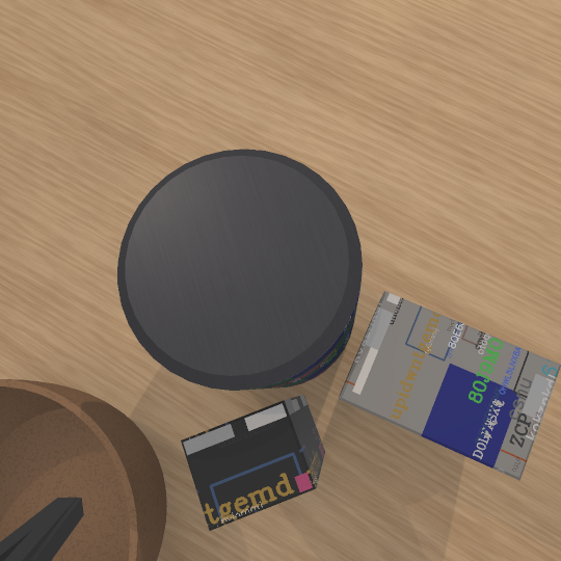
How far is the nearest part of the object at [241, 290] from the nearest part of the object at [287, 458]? 0.005 m
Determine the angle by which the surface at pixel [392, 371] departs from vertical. 90°
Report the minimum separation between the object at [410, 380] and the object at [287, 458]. 0.016 m
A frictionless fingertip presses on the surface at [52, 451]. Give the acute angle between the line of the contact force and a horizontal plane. 90°
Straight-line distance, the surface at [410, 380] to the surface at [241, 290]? 0.059 m
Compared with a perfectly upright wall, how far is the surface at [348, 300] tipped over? 45°
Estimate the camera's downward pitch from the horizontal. 77°
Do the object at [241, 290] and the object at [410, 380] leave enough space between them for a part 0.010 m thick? nope
